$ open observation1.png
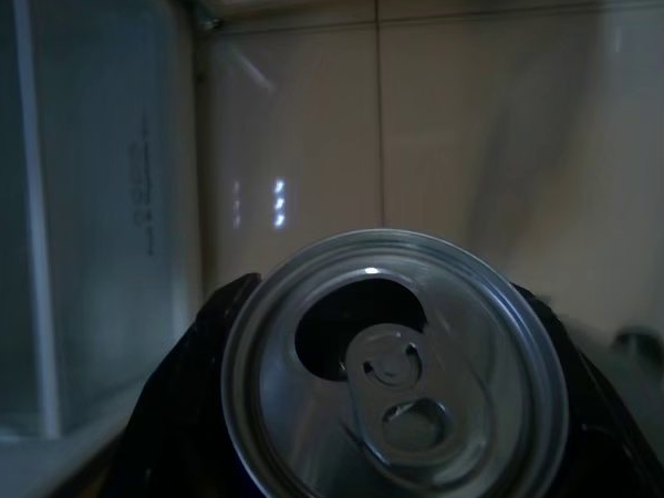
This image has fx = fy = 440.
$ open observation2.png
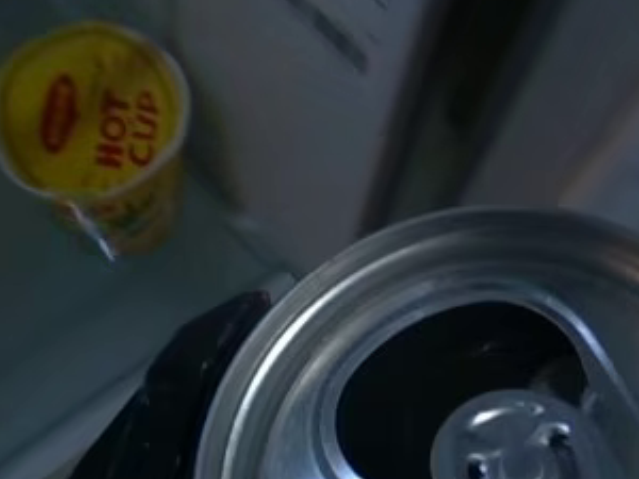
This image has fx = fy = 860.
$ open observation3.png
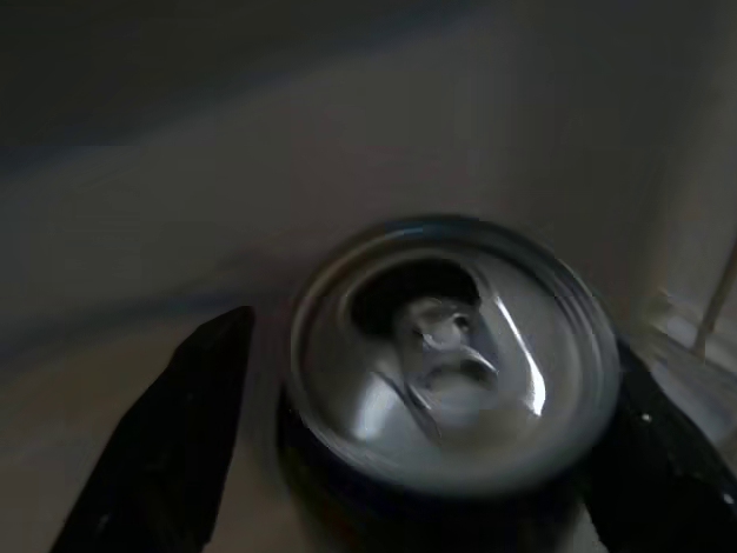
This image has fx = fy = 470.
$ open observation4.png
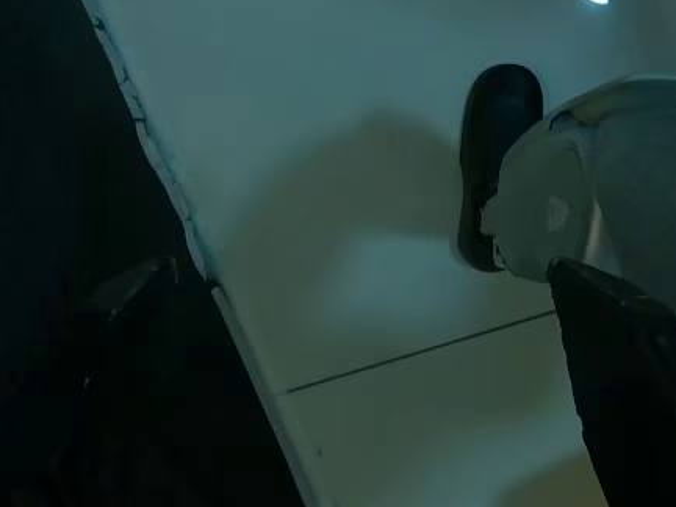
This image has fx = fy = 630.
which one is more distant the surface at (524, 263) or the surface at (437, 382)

the surface at (437, 382)

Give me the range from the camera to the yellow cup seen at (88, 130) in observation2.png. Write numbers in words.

seventeen inches

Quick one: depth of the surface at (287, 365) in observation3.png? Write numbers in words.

three inches

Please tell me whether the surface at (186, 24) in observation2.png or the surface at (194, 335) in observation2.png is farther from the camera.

the surface at (186, 24) in observation2.png

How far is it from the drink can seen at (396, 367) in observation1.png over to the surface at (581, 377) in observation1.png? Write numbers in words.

one inch

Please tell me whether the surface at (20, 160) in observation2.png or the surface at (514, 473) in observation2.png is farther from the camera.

the surface at (20, 160) in observation2.png

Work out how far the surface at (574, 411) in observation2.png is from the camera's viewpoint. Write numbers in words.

three inches

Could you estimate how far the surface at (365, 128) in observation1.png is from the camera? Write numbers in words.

twenty-four inches

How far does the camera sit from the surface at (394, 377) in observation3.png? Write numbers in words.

three inches

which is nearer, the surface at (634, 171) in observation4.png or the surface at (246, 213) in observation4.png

the surface at (634, 171) in observation4.png

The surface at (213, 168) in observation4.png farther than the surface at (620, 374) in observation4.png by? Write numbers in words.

twenty inches

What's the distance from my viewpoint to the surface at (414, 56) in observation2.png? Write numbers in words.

eleven inches

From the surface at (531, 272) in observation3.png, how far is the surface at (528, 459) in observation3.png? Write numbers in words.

one inch

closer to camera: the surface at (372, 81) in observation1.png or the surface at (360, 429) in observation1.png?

the surface at (360, 429) in observation1.png

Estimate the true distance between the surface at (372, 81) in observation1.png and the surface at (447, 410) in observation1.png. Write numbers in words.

twenty-three inches

